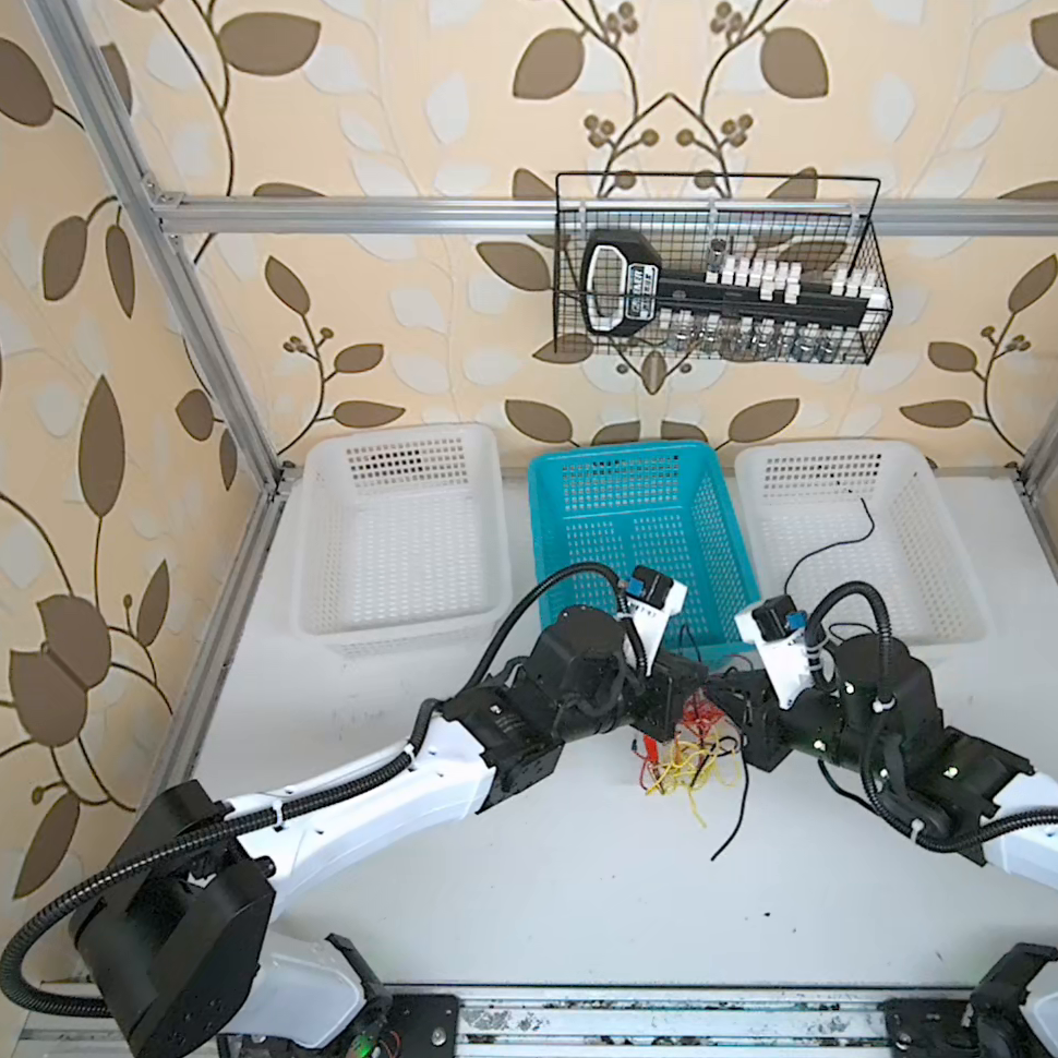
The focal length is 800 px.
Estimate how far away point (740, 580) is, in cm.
98.2
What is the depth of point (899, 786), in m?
0.602
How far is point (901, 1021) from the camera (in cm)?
76.2
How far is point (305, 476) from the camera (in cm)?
109.4
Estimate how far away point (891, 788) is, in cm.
60.8
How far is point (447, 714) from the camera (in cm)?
59.2
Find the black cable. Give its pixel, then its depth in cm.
(861, 539), 112.3 cm
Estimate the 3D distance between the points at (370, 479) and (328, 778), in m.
0.723
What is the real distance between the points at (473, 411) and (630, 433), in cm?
23.5
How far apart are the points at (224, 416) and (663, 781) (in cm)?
80.9
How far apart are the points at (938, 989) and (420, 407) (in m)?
0.958
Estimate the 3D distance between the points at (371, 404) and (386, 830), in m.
0.792
